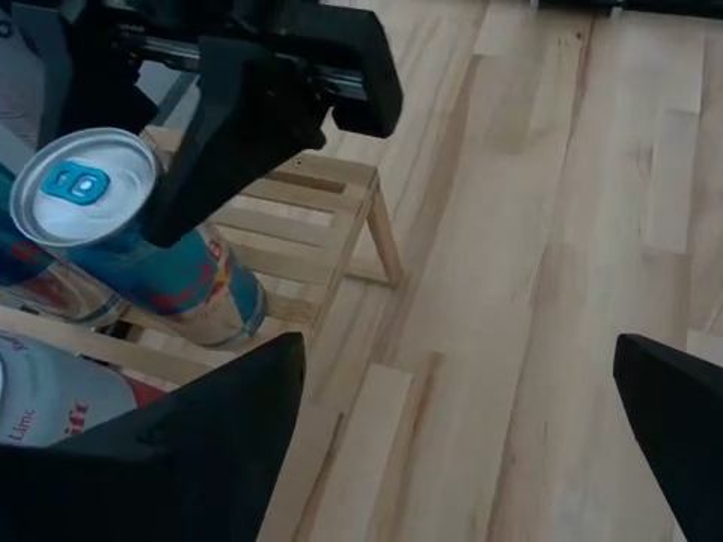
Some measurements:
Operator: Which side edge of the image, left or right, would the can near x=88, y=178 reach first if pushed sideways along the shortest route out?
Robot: Left
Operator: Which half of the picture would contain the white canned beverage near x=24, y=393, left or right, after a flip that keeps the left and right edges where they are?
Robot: Left
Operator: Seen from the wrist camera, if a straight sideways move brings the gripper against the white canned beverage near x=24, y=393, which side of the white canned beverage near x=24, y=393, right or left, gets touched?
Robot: Right
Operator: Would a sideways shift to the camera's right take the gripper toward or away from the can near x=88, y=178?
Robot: Away from
